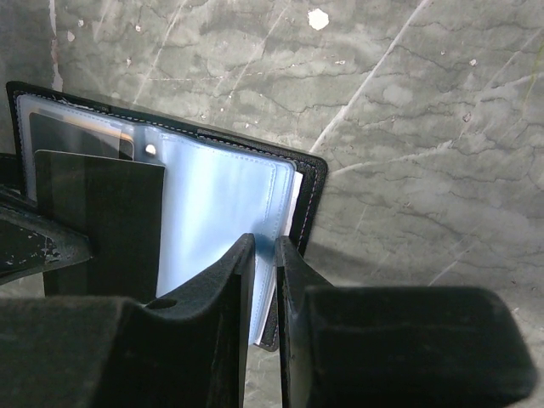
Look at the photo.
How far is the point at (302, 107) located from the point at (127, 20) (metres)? 0.083
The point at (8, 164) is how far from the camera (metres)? 0.181
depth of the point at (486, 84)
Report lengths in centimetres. 11.3
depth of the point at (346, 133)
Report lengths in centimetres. 13.2
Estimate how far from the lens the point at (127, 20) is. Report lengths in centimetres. 13.9
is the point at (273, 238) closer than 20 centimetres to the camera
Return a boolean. true
